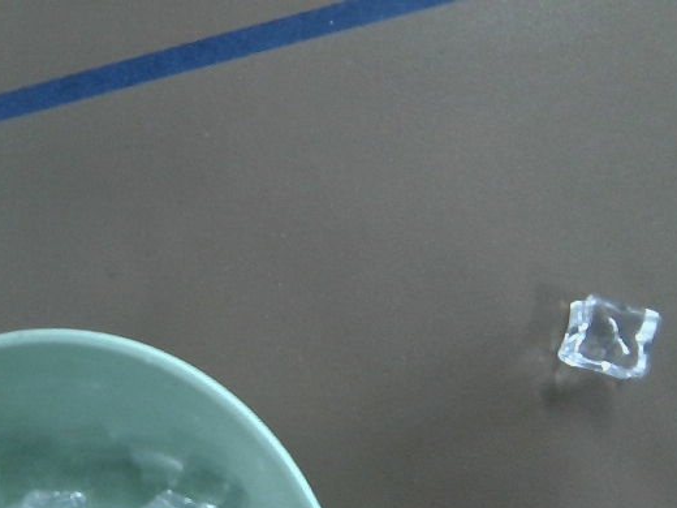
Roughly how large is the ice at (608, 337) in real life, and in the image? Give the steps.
Physical size ≈ 2.3 cm
Endpoints: (567, 326), (650, 348)
Size in pixels = √((650 − 567)² + (348 − 326)²) = 86 px
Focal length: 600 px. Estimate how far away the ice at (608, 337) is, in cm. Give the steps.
Depth = focal length × physical size ÷ size in pixels = 600 × 2.3 ÷ 86 = 16.0 cm
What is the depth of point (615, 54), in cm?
18.1
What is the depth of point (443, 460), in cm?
17.4
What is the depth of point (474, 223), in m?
0.182
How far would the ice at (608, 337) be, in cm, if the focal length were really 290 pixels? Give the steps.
Depth = focal length × physical size ÷ size in pixels = 290 × 2.3 ÷ 86 = 7.8 cm
